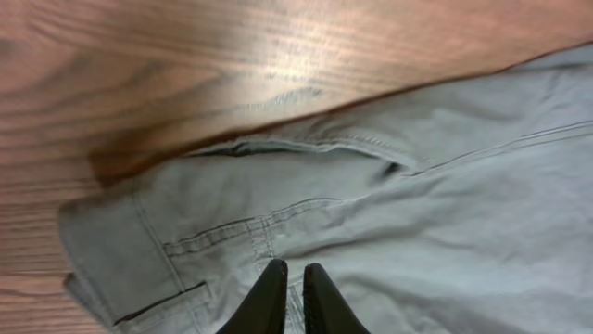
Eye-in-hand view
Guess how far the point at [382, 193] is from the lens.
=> It's 0.197m away.
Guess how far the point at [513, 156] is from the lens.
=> It's 0.214m away.
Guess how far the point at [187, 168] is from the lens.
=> It's 0.161m away.
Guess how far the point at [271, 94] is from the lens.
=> It's 0.165m away.
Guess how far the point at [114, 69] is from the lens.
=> It's 0.145m away.
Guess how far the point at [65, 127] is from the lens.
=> It's 0.147m away.
